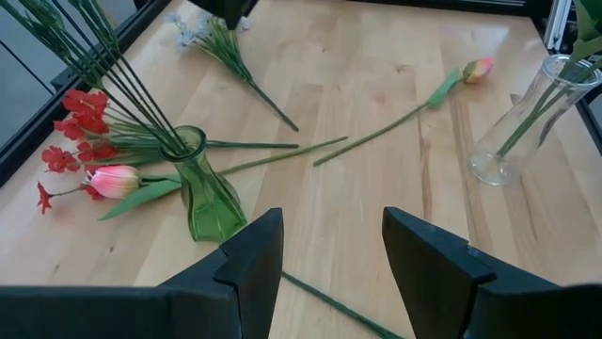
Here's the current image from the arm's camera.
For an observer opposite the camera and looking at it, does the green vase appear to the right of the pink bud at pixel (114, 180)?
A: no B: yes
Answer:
A
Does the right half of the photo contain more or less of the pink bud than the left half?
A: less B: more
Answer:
A
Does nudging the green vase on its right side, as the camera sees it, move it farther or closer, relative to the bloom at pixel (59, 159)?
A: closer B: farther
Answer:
A
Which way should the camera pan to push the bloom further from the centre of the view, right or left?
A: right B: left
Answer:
A
